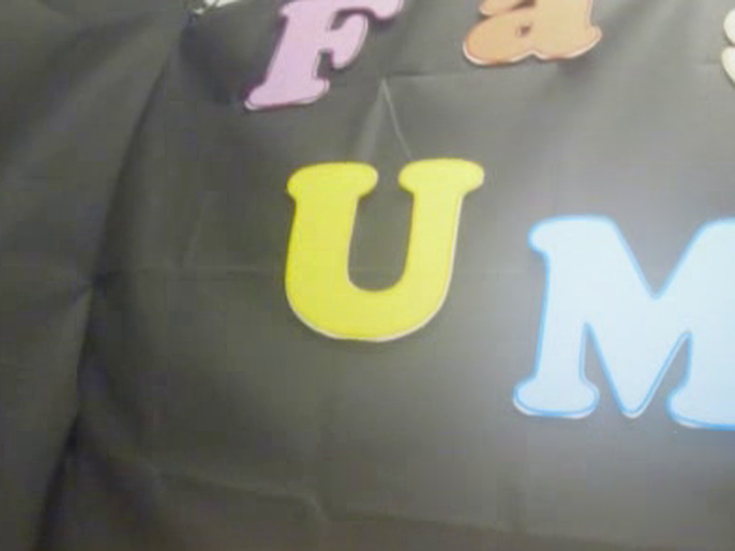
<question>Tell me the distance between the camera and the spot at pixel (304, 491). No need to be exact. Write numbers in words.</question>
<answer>eight hundred seventy-six millimetres</answer>
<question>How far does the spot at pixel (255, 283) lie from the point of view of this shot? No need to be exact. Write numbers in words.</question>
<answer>one thousand forty-eight millimetres</answer>
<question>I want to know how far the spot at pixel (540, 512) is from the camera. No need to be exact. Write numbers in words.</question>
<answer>seven hundred fifteen millimetres</answer>
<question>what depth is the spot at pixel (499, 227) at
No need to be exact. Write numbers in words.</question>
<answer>nine hundred millimetres</answer>
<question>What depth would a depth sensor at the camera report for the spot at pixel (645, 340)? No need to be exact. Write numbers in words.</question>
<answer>seven hundred thirty-one millimetres</answer>
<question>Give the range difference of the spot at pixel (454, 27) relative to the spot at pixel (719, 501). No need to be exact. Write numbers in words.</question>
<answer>five hundred seventeen millimetres</answer>
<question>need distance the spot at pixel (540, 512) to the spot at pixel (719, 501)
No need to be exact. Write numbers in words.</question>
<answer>two hundred forty-one millimetres</answer>
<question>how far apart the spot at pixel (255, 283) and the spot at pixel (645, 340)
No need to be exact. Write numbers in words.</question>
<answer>six hundred fifty millimetres</answer>
